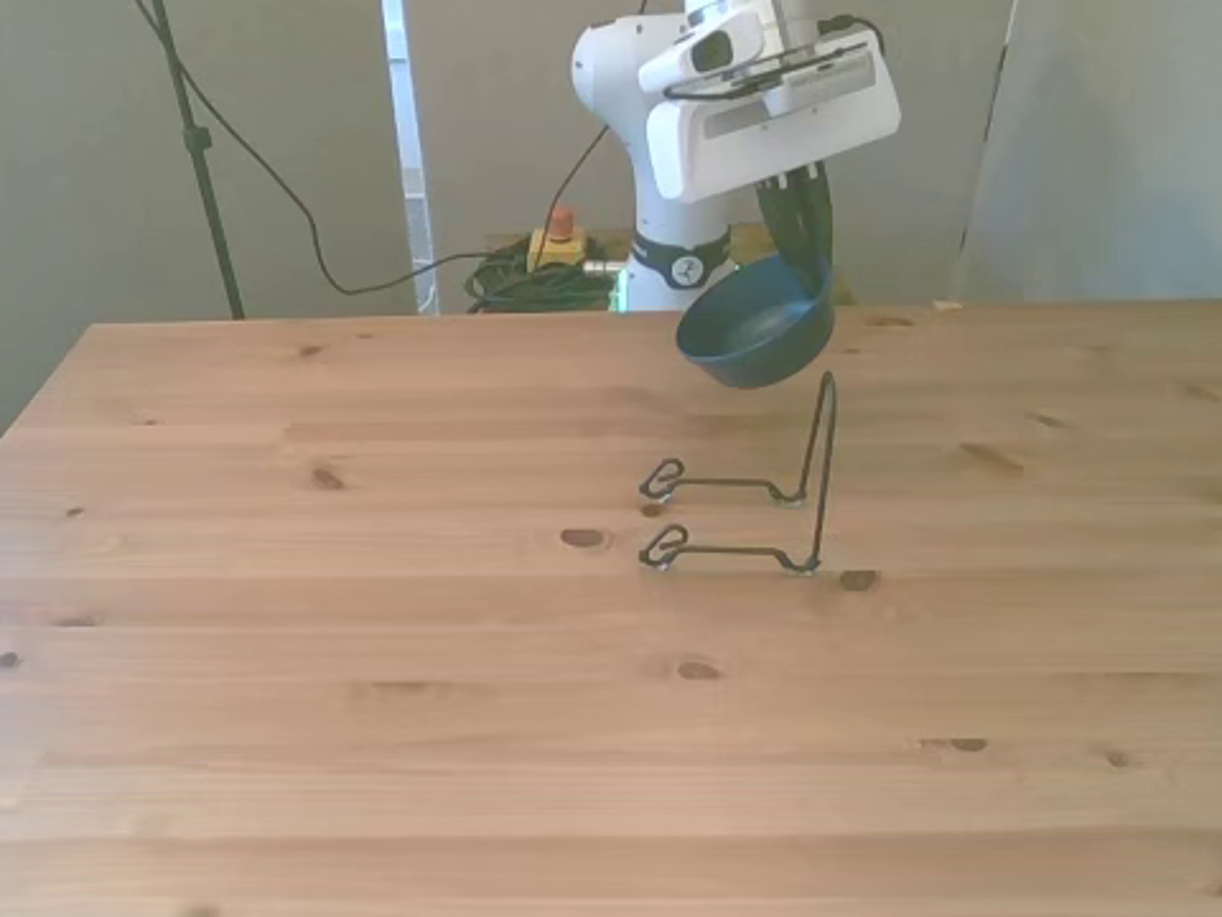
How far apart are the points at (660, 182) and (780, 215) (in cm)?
9.5
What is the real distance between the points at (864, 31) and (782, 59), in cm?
9.6
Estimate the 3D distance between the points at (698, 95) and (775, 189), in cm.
9.5
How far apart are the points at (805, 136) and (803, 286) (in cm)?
11.1
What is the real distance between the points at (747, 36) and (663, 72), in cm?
6.0
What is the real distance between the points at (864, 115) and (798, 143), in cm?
6.1
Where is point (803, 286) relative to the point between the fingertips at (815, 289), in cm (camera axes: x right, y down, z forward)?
-1.0, -0.2, -0.2
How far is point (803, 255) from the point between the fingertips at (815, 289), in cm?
3.4
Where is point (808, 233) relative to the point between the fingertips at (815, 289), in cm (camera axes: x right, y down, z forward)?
-1.1, -3.9, -2.1
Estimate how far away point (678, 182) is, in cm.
69.3
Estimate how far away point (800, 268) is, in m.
0.750
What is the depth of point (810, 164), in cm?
73.6
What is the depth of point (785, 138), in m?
0.718
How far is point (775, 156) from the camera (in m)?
0.716
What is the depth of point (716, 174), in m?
0.702
